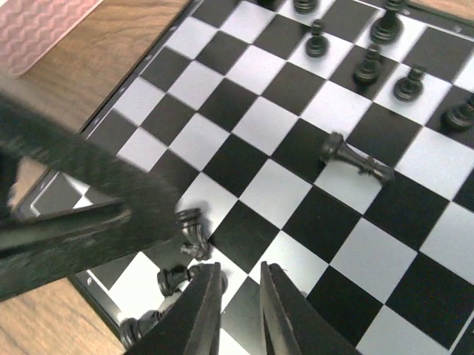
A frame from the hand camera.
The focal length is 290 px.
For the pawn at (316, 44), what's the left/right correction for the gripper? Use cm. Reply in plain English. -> Estimate: 4.9 centimetres to the right.
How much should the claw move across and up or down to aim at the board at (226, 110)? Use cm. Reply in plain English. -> 1.0 centimetres to the left and 2.9 centimetres up, roughly.
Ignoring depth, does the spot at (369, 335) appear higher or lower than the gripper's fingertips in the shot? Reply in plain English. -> The spot at (369, 335) is lower in the shot.
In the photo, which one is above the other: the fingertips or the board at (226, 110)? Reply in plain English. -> The board at (226, 110) appears above the fingertips in the photo.
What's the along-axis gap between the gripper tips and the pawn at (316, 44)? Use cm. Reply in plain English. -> 13.5 centimetres from the fingertips.
